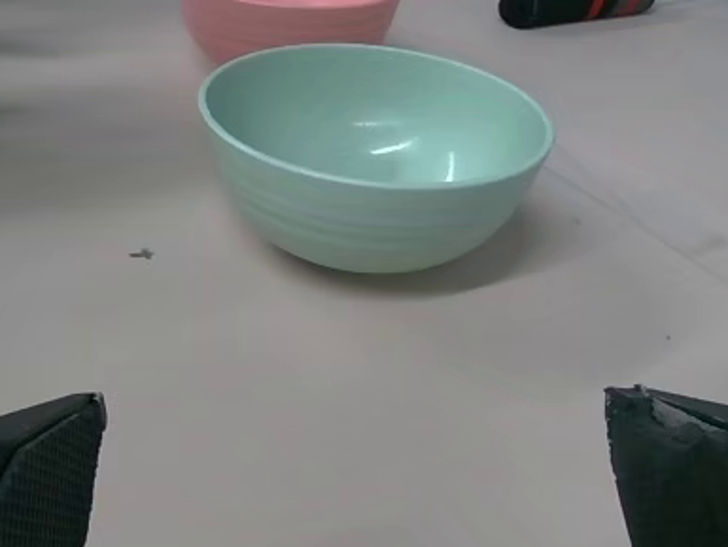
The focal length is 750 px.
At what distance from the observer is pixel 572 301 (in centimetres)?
29.6

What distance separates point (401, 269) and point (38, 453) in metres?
0.20

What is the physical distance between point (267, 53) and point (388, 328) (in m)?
0.13

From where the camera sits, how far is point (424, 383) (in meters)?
0.25

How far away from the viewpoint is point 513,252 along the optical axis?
1.046 feet

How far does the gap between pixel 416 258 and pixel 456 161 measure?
93mm

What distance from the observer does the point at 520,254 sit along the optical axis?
1.044ft

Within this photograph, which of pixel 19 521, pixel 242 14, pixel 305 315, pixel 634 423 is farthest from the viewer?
pixel 242 14

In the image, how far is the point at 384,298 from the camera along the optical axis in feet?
0.92

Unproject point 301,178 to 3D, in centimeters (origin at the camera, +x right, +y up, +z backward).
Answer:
(-2.0, 2.9, -23.5)

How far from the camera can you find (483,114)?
1.075 ft

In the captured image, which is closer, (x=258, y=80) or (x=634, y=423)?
(x=634, y=423)

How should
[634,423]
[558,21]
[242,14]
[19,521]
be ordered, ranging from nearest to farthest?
[19,521]
[634,423]
[242,14]
[558,21]

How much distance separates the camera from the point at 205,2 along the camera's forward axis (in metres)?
0.38

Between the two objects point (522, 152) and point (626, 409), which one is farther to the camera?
point (522, 152)

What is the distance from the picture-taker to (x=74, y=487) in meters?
0.09

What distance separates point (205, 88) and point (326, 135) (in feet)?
0.24

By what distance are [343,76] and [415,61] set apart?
0.03 meters

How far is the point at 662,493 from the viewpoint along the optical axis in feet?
0.29

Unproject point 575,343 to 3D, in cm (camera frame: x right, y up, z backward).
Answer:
(7.6, -2.5, -27.6)

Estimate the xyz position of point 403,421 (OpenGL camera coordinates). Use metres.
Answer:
(0.012, -0.046, -0.231)

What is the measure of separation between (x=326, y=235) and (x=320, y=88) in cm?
10.5

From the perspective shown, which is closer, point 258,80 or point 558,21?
point 258,80
